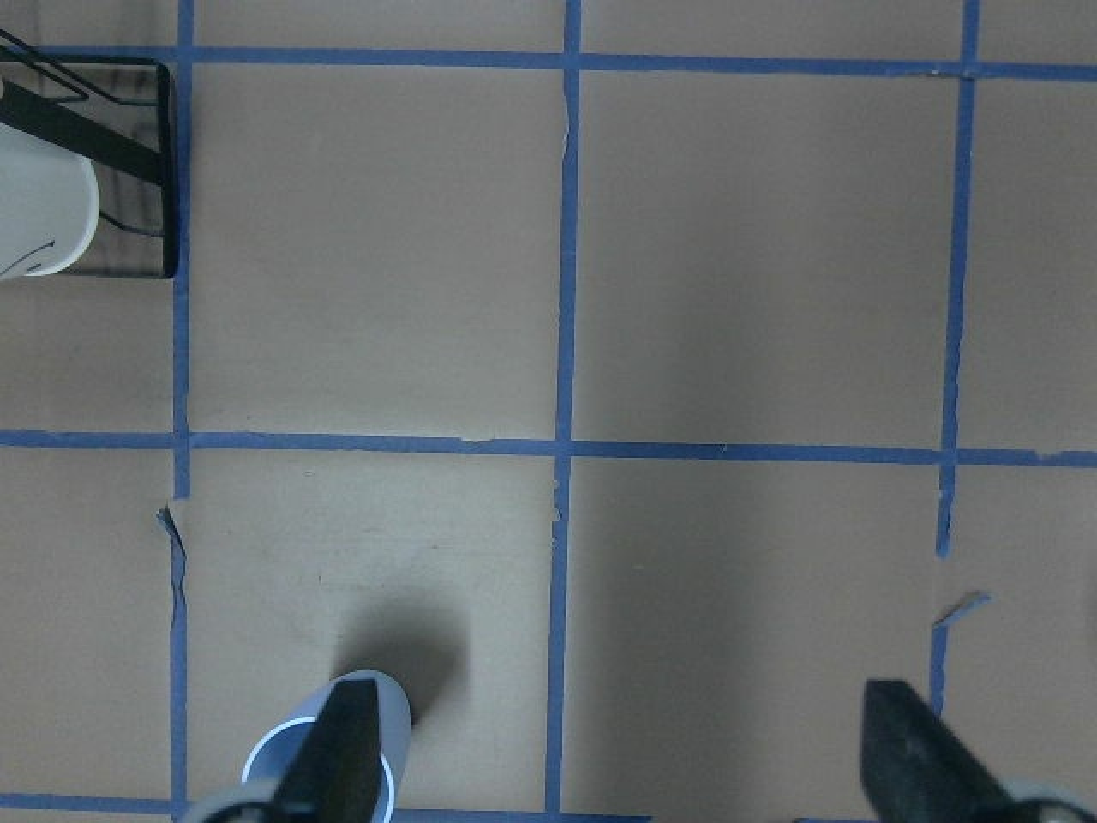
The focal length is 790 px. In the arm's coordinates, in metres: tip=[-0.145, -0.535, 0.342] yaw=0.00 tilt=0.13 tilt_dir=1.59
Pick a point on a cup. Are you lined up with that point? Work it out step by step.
Cup: pixel (393, 724)
Where the gripper would land: (580, 514)
Gap right in the picture ~ -0.110 m
Gap up in the picture ~ -0.112 m
Picture right, in the arm's axes = (cos(yaw), sin(yaw)) = (cos(0.00), sin(0.00)) = (1.000, 0.000)
Picture up, in the arm's axes = (-sin(yaw), cos(yaw)) = (0.000, 1.000)
Move = gap right * picture right + gap up * picture up = -0.110 * (1.000, 0.000) + (-0.112) * (0.000, 1.000) = (-0.110, -0.112) m
Goal = tip + move = (-0.145, -0.535) + (-0.110, -0.112) = (-0.255, -0.647) m
Length of the move = sqrt((-0.110)**2 + (-0.112)**2) = 0.157 m
Lined up (within 0.02 m)? 0.157 >= 0.02, so no
